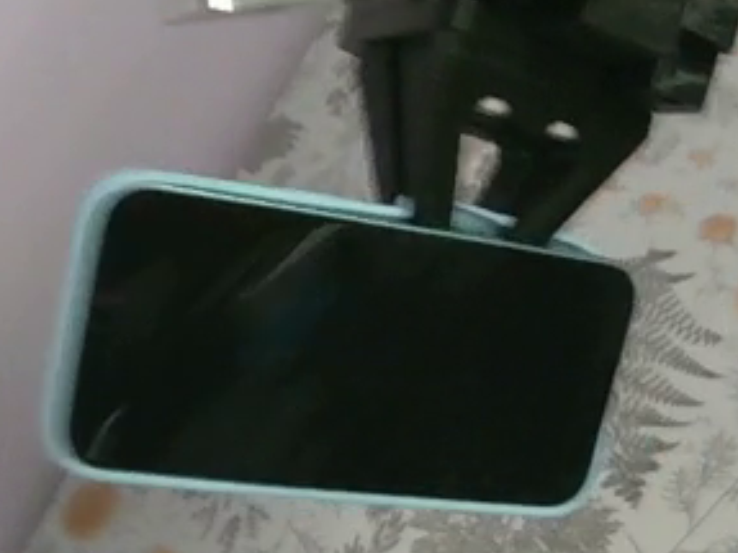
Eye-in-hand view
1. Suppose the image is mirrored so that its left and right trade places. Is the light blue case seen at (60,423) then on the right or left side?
Right.
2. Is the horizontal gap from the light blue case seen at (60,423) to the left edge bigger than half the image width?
No.
